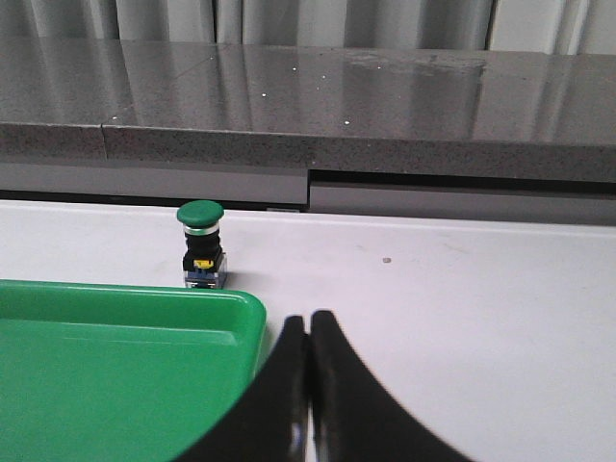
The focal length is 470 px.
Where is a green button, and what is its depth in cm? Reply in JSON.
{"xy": [197, 214], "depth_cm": 38.6}
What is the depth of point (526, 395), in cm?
32.8
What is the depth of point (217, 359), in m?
0.349
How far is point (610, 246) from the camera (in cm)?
50.1
